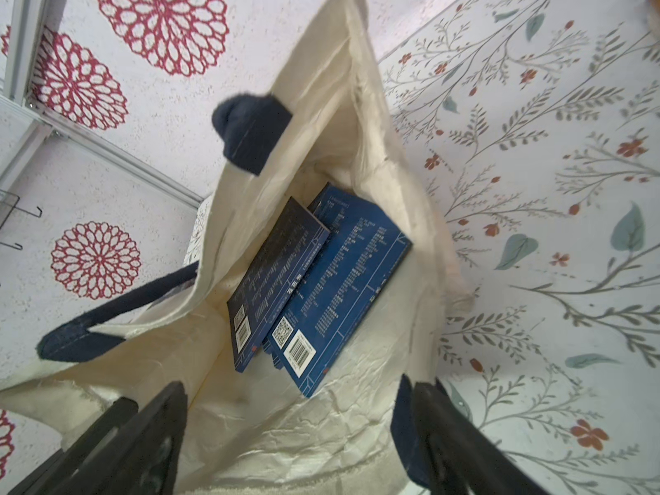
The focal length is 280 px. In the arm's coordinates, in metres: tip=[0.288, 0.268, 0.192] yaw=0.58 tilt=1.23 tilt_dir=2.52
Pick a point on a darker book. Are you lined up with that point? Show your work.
Darker book: at (276, 274)
Going straight down, the gripper lands at: (479, 426)
Error right in the picture ≈ -0.157 m
Error up in the picture ≈ 0.151 m
Picture right, in the arm's axes = (cos(yaw), sin(yaw)) = (cos(0.58), sin(0.58)) = (0.836, 0.548)
Picture up, in the arm's axes = (-sin(yaw), cos(yaw)) = (-0.548, 0.836)
Move = error right · picture right + error up · picture up = -0.157 · (0.836, 0.548) + 0.151 · (-0.548, 0.836) = (-0.214, 0.040) m
Goal = tip + move = (0.288, 0.268) + (-0.214, 0.040) = (0.074, 0.308) m
Distance to move = √((-0.214)² + 0.040²) = 0.218 m
Lined up (within 0.02 m)? 0.218 ≥ 0.02, so no
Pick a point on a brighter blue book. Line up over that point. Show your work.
Brighter blue book: at (340, 291)
Going straight down, the gripper lands at: (479, 426)
Error right in the picture ≈ -0.082 m
Error up in the picture ≈ 0.112 m
Picture right, in the arm's axes = (cos(yaw), sin(yaw)) = (cos(0.58), sin(0.58)) = (0.836, 0.548)
Picture up, in the arm's axes = (-sin(yaw), cos(yaw)) = (-0.548, 0.836)
Move = error right · picture right + error up · picture up = -0.082 · (0.836, 0.548) + 0.112 · (-0.548, 0.836) = (-0.130, 0.049) m
Goal = tip + move = (0.288, 0.268) + (-0.130, 0.049) = (0.158, 0.317) m
Distance to move = √((-0.130)² + 0.049²) = 0.139 m
Already lined up (within 0.02 m)? 0.139 ≥ 0.02, so no
